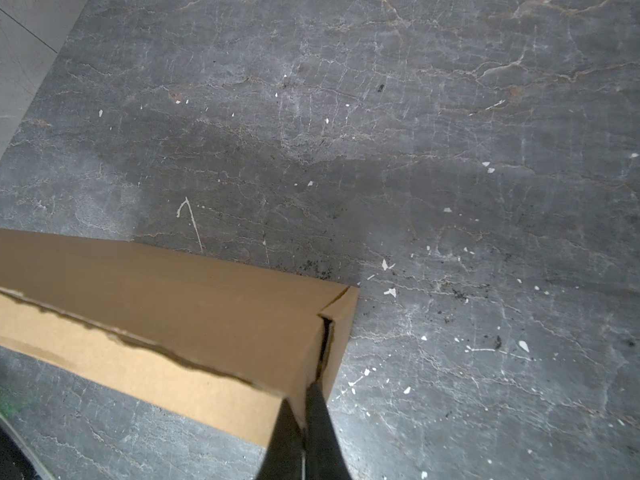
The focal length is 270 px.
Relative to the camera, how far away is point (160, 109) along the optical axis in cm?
35.0

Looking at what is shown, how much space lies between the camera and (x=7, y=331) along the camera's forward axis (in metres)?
0.099

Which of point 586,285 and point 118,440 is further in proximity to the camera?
point 118,440

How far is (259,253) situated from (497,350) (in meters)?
0.235

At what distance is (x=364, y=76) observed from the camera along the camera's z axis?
30.1 centimetres

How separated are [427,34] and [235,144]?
9.36 inches

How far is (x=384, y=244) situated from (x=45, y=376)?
0.436 m

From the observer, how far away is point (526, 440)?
8.80 inches

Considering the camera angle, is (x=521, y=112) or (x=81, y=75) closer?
(x=521, y=112)

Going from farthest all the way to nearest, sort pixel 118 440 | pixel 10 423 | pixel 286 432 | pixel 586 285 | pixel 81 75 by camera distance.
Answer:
pixel 81 75, pixel 10 423, pixel 118 440, pixel 586 285, pixel 286 432

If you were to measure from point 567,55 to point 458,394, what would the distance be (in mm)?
307

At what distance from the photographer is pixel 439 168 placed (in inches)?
10.64

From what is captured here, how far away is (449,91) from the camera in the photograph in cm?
28.1

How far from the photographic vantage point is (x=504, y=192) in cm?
25.7

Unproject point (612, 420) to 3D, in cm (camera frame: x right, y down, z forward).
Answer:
(22.0, 12.7, 21.7)

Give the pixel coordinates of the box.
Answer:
(146, 291)

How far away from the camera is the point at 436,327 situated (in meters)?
0.248

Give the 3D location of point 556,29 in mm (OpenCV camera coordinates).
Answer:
(225, -188, 271)
